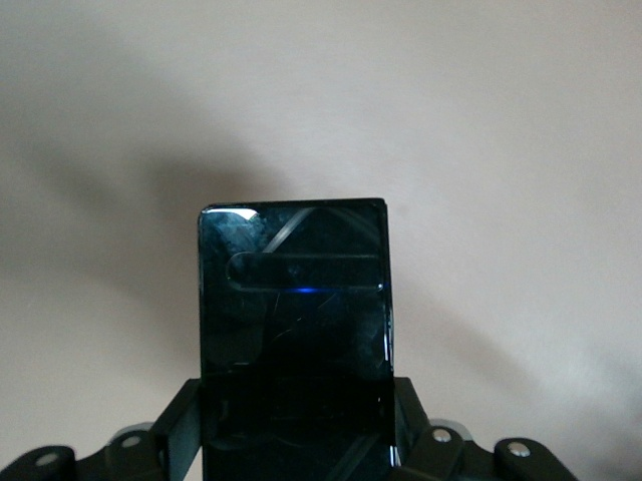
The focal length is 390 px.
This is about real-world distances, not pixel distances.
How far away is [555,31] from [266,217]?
258mm

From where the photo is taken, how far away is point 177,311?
10.35 inches

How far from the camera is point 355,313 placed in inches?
5.53

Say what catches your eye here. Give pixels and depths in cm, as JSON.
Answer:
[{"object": "long black phone", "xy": [295, 331], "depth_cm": 14.0}]

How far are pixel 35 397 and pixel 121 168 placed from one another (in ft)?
0.548

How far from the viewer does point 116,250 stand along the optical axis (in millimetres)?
245

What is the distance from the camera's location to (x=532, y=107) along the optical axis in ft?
0.907

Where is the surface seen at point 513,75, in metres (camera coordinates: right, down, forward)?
(0.131, -0.117, 0.267)

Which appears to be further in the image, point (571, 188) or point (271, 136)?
point (571, 188)

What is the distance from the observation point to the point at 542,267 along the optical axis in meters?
0.314

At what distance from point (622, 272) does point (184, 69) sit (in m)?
0.378

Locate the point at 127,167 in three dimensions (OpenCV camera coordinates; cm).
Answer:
(-11.8, -4.7, 23.3)

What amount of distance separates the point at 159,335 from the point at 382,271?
0.619ft

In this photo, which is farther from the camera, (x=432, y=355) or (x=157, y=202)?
(x=432, y=355)

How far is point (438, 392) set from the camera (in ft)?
1.075

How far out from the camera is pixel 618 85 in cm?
28.6

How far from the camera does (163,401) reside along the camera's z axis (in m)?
0.278

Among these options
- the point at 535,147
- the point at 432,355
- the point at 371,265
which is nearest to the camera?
the point at 371,265
